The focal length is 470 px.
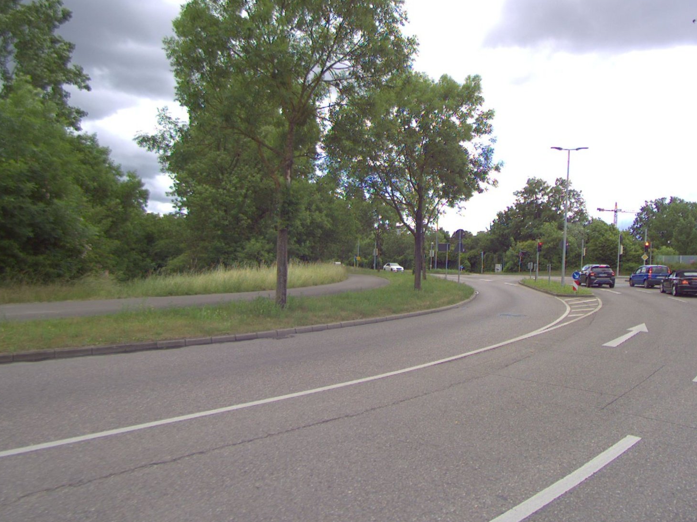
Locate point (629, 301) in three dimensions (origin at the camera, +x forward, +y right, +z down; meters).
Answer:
(18.71, 11.53, 1.62)

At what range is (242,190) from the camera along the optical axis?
131ft

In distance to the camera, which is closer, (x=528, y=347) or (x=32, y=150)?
(x=528, y=347)

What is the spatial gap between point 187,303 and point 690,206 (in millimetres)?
87826

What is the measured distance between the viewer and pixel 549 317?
13.4m

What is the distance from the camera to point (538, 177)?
69347 millimetres

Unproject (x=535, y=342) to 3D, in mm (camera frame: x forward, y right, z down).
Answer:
(9198, 3739, 1556)

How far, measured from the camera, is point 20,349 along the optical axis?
733 centimetres

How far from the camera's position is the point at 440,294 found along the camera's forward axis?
1947 centimetres

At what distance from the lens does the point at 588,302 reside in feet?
59.9

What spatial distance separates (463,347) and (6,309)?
33.2ft

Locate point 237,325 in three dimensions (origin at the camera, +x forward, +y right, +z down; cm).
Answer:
(1010, -234, 131)

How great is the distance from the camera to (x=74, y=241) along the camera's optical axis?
15.9 m

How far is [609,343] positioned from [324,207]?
117ft

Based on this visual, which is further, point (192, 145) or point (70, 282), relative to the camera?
point (70, 282)

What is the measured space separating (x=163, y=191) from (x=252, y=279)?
23893mm

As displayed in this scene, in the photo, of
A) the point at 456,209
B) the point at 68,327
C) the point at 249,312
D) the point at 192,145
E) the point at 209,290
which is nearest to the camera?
the point at 68,327

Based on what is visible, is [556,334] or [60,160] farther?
[60,160]

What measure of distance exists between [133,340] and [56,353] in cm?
111

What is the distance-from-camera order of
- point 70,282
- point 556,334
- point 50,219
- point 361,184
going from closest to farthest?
1. point 556,334
2. point 50,219
3. point 70,282
4. point 361,184

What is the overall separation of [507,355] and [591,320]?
615 centimetres

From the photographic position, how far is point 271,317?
1110 cm

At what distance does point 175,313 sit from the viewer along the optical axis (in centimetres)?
1089
